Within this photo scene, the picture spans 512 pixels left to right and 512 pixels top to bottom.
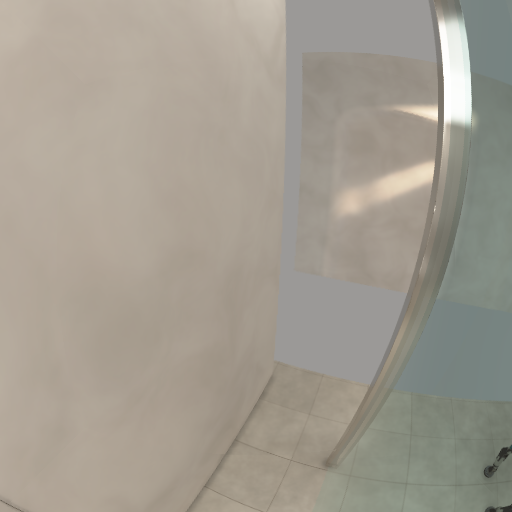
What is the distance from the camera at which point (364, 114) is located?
2453 mm

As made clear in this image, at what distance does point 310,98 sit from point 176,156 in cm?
279.7

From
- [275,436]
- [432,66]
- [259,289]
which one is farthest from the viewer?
[432,66]

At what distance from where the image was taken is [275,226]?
4.333 ft

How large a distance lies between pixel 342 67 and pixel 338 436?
3.626 m

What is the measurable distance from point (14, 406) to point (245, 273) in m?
0.935

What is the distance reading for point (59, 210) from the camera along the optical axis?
32.6 centimetres

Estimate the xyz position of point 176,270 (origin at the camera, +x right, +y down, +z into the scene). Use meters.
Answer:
(-0.212, 0.039, 0.652)

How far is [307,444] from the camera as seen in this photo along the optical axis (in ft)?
4.368

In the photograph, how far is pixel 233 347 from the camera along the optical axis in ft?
3.594

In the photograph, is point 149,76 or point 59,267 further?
point 149,76

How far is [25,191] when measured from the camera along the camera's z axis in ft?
0.857

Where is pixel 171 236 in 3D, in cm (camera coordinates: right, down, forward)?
(-21.2, -4.9, 61.1)

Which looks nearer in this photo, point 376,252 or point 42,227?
point 42,227

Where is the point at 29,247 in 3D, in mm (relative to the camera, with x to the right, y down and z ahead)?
(-353, -13, 285)

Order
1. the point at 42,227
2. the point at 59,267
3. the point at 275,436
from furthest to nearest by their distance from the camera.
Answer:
the point at 275,436 > the point at 59,267 > the point at 42,227

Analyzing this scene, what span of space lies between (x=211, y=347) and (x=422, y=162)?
2.933m

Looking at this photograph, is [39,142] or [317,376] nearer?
[39,142]

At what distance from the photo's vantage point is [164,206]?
0.567 m

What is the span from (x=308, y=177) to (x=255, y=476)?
121.46 inches

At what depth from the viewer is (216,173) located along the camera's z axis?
2.420 feet

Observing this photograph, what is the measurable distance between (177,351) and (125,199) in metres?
0.476

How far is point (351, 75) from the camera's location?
2311 millimetres
